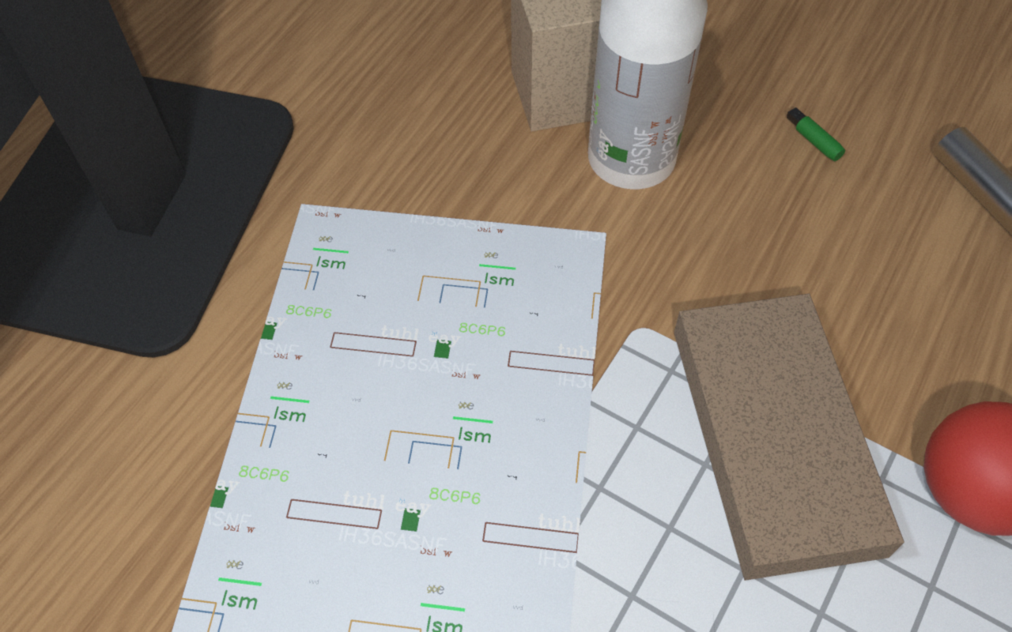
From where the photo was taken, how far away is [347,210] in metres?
0.669

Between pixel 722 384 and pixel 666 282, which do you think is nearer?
pixel 722 384

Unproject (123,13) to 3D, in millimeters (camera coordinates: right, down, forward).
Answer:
(-305, -241, 779)

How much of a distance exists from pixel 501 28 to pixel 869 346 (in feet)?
1.216

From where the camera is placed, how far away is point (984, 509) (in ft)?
1.651

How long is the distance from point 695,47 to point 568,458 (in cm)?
25.7

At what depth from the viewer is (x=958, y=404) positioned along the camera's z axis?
587 mm

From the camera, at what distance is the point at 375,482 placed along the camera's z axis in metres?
0.563

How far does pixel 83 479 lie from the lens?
56.8 cm

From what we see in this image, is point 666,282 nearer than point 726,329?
No

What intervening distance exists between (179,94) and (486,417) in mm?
347

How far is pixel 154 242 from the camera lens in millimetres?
646

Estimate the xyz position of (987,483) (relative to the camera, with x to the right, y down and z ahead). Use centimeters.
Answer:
(24.6, 8.5, 49.9)

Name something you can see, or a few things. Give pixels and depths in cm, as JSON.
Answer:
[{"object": "plug", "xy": [816, 134], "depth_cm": 68.8}]

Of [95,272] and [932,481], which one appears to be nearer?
[932,481]

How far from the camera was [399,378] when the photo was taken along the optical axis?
1.965 feet

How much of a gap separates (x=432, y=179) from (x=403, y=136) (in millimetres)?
47

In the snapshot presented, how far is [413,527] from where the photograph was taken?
54.8 cm
